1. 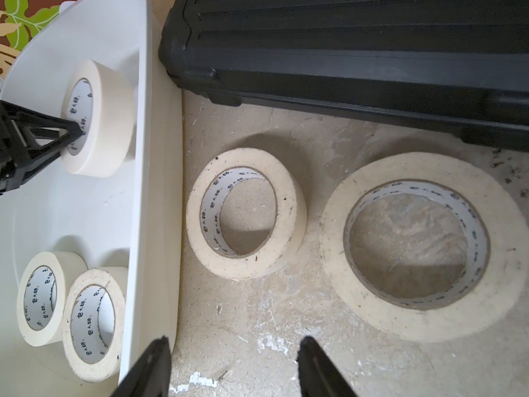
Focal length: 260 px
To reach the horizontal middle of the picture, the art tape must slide right.
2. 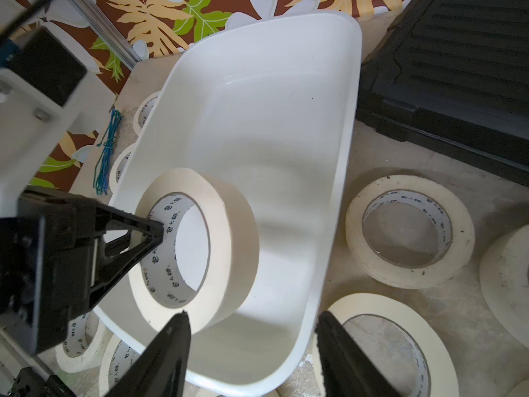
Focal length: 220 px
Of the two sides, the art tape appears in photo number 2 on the right.
